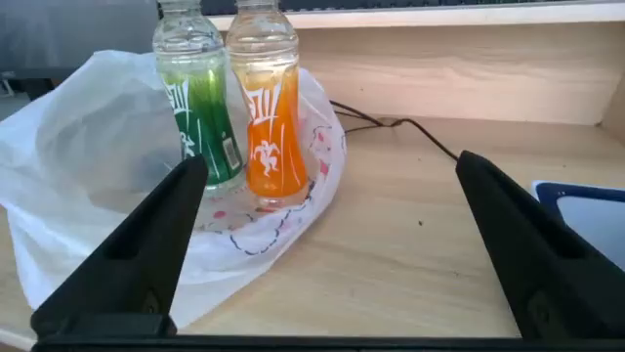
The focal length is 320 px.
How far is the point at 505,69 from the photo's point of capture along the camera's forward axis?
1.738 feet

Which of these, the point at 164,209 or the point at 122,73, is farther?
the point at 122,73

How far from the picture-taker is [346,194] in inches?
15.21

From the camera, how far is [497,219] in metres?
0.098

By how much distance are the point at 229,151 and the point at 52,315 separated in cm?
32.2

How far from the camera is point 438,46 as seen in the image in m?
0.535

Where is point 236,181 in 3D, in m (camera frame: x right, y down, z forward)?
(-0.090, 0.007, 0.392)

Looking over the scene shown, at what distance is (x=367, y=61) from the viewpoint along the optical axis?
0.573 metres

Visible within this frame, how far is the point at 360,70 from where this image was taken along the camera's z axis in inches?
23.04

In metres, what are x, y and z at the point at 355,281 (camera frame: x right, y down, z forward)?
(0.039, 0.090, 0.273)

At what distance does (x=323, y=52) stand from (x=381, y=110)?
0.497 feet

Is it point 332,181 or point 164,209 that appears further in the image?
point 332,181

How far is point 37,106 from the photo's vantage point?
10.29 inches

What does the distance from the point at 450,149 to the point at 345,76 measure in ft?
0.774

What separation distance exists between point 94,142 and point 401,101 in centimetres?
48.6

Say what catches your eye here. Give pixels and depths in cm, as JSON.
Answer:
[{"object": "scanner", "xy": [586, 211], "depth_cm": 23.8}, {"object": "green bottle", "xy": [200, 108], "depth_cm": 33.0}]

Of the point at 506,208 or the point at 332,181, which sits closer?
the point at 506,208

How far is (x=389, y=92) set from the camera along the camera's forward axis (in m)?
0.593
